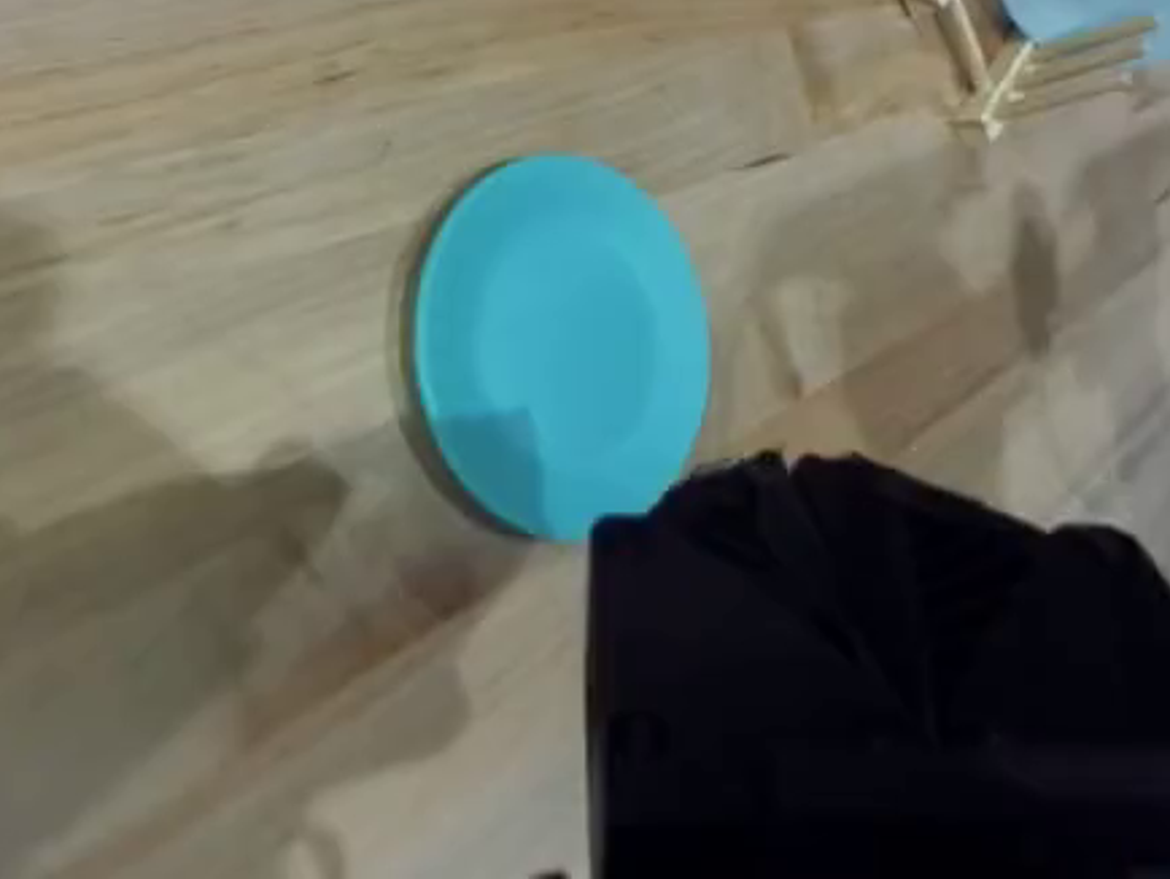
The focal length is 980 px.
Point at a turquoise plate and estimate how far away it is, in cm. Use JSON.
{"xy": [562, 322], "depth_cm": 29.9}
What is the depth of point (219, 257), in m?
0.234
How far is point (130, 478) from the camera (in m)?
0.220
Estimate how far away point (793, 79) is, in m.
0.381
